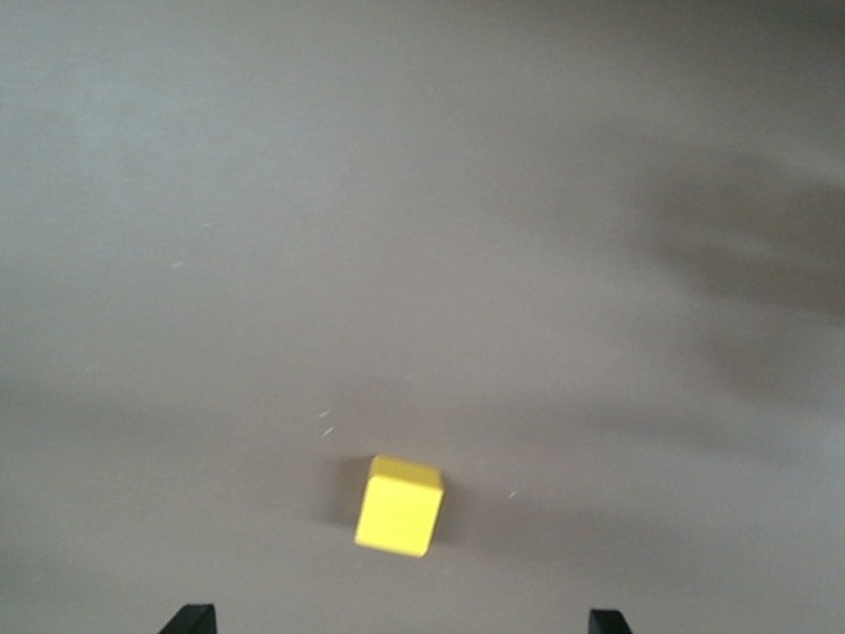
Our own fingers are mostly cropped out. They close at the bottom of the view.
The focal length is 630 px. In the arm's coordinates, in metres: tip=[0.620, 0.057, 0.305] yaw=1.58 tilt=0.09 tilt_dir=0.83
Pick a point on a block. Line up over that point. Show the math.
Block: at (401, 505)
Spot straight below the gripper: (405, 404)
Error right in the image ≈ -0.005 m
Error up in the image ≈ -0.062 m
Image right, in the arm's axes = (cos(yaw), sin(yaw)) = (cos(1.58), sin(1.58)) = (-0.009, 1.000)
Image up, in the arm's axes = (-sin(yaw), cos(yaw)) = (-1.000, -0.009)
Move = error right × image right + error up × image up = -0.005 × (-0.009, 1.000) + (-0.062) × (-1.000, -0.009) = (0.062, -0.004) m
Target = tip + move = (0.620, 0.057) + (0.062, -0.004) = (0.682, 0.053) m
Length of the move = √(0.062² + (-0.004)²) = 0.062 m
Lined up to begin with (within 0.02 m)? 0.062 ≥ 0.02, so no
